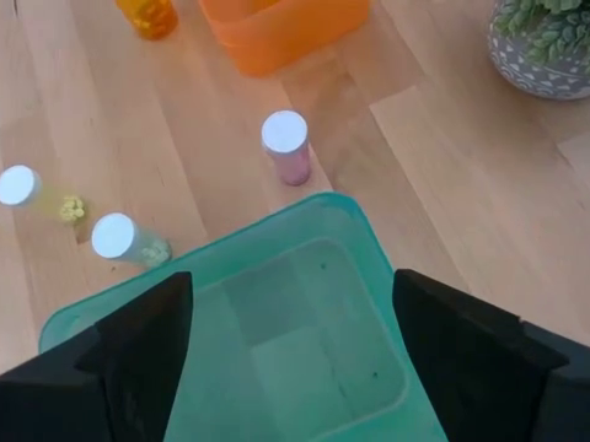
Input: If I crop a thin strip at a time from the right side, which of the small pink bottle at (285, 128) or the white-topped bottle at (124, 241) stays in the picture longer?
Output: The white-topped bottle.
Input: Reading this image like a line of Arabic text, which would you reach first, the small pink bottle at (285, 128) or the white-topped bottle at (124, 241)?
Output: The small pink bottle.
